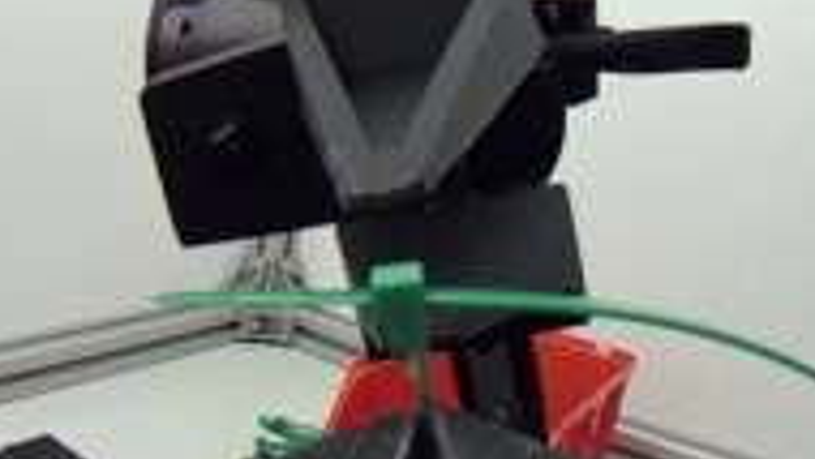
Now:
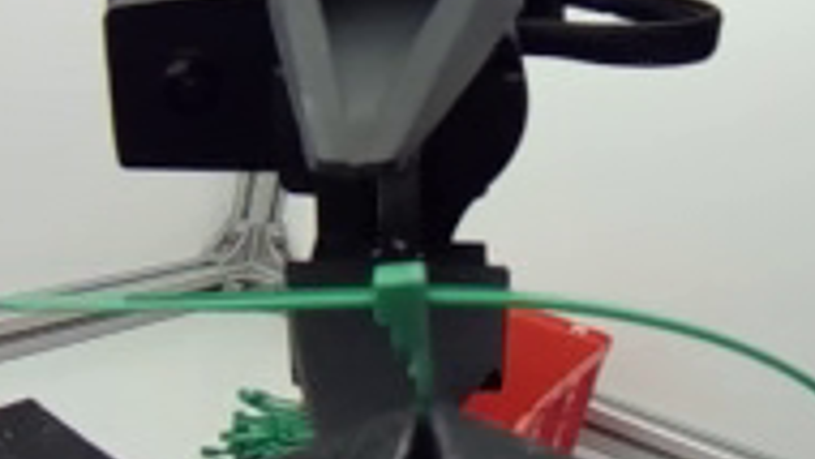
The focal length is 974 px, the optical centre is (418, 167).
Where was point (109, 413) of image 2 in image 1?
[128, 448]
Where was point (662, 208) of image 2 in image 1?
[680, 225]
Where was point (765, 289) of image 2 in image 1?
[787, 302]
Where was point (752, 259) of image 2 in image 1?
[773, 272]
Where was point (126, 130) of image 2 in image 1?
moved
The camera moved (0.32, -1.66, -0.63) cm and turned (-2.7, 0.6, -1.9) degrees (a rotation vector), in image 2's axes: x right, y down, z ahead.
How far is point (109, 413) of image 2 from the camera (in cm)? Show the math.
In image 1: (128, 448)
Lens distortion: too large to triangulate
Estimated depth ≈ 69.6 cm
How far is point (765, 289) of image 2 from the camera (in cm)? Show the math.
In image 1: (787, 302)
Lens distortion: too large to triangulate
Estimated depth ≈ 78.0 cm
